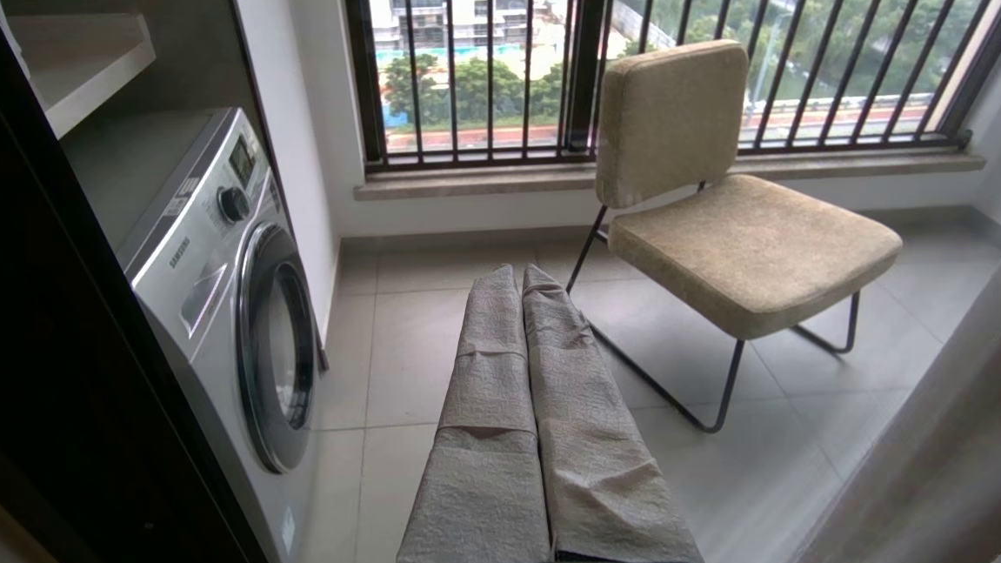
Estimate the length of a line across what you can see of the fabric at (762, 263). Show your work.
Real span ≈ 56.9 cm
Edge pixels: (630, 214), (849, 295)
Span in the image = √((849 - 630)² + (295 - 214)²) = 233 px
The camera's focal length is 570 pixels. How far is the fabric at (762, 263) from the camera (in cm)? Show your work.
Distance = focal length × real span / span in the image = 570 × 56.9 / 233 = 139.2 cm
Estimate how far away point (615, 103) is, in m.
1.429
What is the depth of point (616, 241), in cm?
156.6
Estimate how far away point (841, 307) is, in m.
1.843
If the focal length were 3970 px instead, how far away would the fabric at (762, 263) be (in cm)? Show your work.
Distance = focal length × real span / span in the image = 3970 × 56.9 / 233 = 969.5 cm
